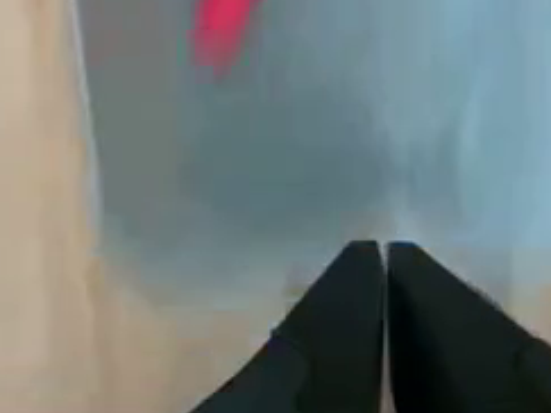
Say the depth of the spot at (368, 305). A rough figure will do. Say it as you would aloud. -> Eight centimetres
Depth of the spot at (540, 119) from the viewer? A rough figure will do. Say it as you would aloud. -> Twenty-six centimetres
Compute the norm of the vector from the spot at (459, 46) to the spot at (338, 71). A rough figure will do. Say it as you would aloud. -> Four centimetres
